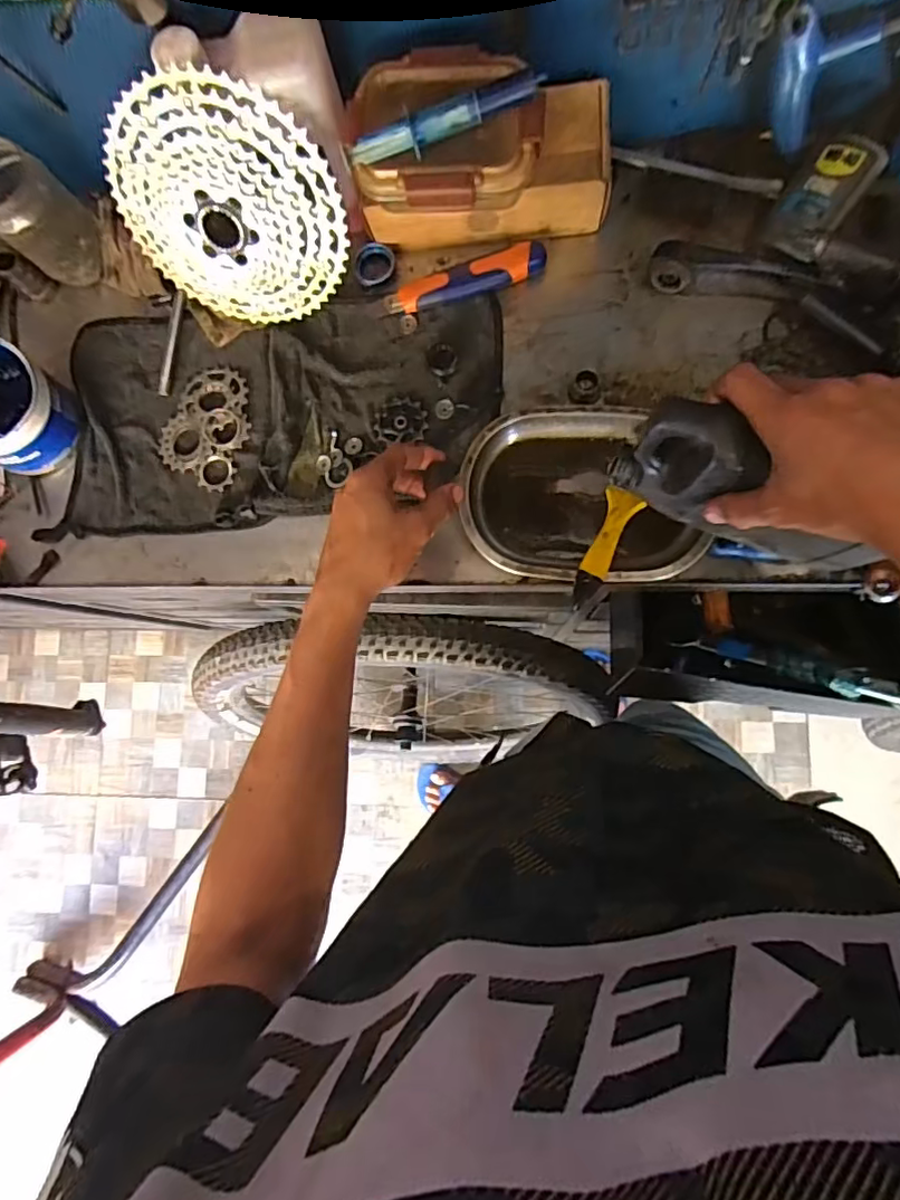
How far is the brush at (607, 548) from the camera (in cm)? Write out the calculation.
Edge pixels: (623, 488), (580, 609)
Real span across the line of sight ≈ 10.8 cm
Span in the image = √((623 − 580)² + (609 − 488)²) = 128 px
Focal length ≈ 630 px
Depth = focal length × real span / span in the image = 630 × 10.8 / 128 = 53.2 cm
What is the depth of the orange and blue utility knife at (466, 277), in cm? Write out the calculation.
Edge pixels: (387, 310), (547, 253)
Real span across the line of sight ≈ 15.8 cm
Span in the image = √((547 − 387)² + (310 − 253)²) = 170 px
Depth = focal length × real span / span in the image = 630 × 15.8 / 170 = 58.6 cm
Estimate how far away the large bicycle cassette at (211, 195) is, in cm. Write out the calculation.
Edge pixels: (222, 70), (224, 317)
Real span across the line of sight ≈ 20.8 cm
Span in the image = √((224 − 222)² + (317 − 70)²) = 247 px
Depth = focal length × real span / span in the image = 630 × 20.8 / 247 = 53.1 cm
